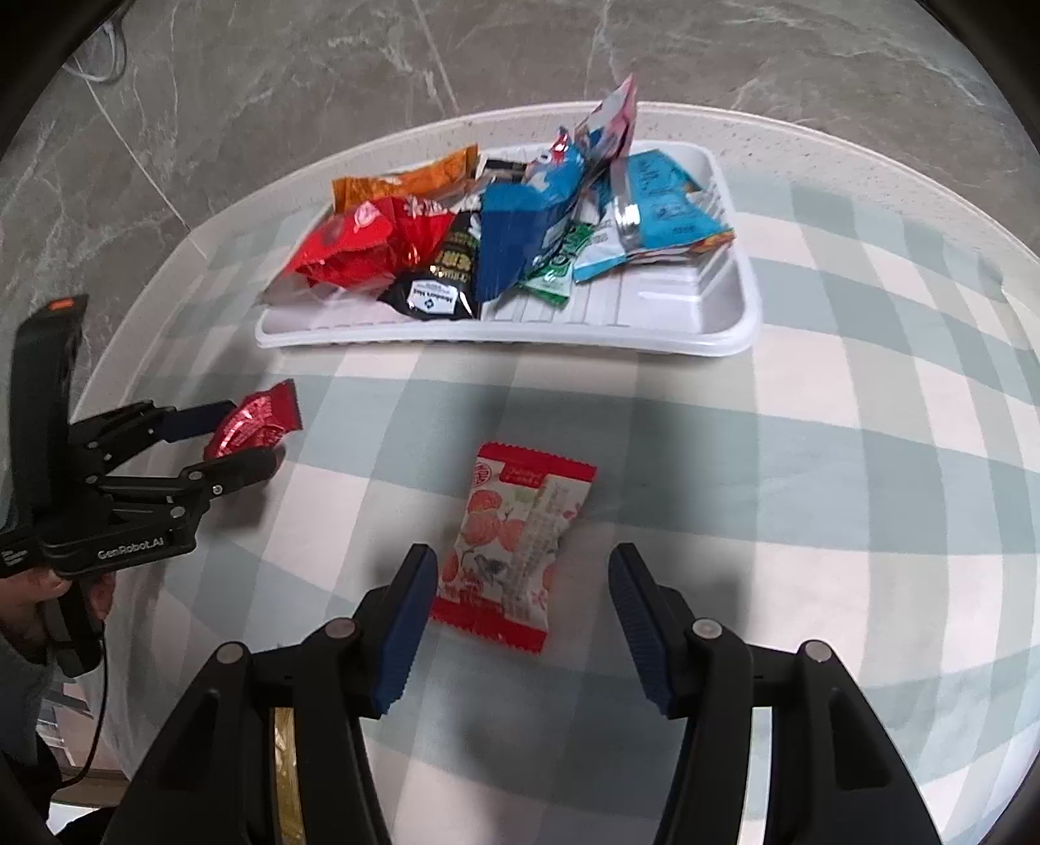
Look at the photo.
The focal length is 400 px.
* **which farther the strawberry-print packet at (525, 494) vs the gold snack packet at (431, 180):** gold snack packet
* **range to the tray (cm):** 17.0
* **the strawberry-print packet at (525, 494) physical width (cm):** 3.4
